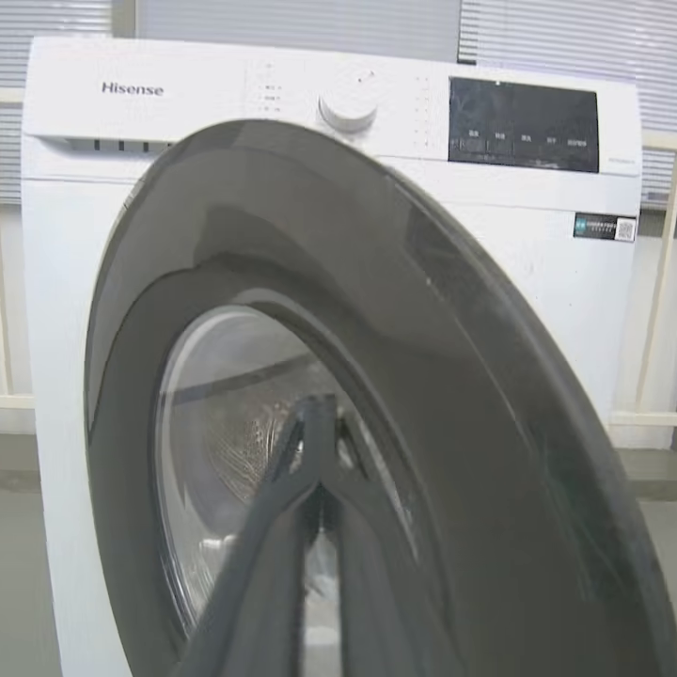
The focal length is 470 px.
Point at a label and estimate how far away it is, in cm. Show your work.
Location: (600, 227)
Edges: (573, 224), (635, 229)
Size in pixels = sqrt((635 - 573)^2 + (229 - 224)^2) = 62 px
Real size ≈ 6.3 cm
Distance = focal length * real size / size in pixels = 470 * 6.3 / 62 = 47.8 cm
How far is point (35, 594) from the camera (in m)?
0.794
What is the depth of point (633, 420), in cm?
131.5
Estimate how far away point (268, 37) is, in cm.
104.4
